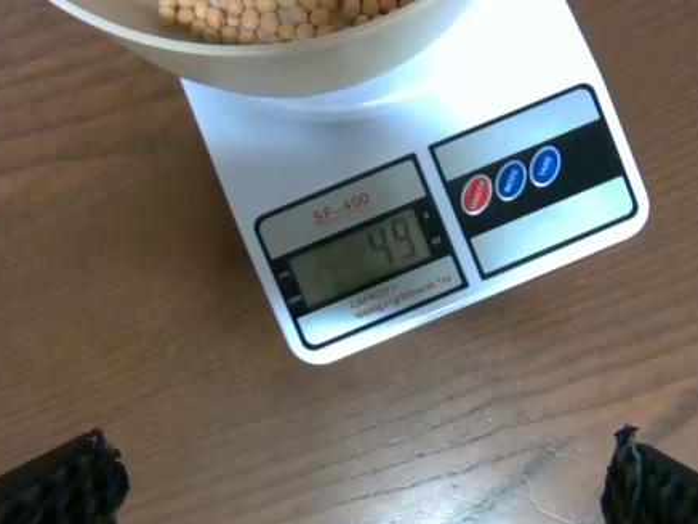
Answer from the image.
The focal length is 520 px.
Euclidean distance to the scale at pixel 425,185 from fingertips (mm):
129
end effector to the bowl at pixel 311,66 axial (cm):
7
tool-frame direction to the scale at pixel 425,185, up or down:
up
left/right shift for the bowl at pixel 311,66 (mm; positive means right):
-13
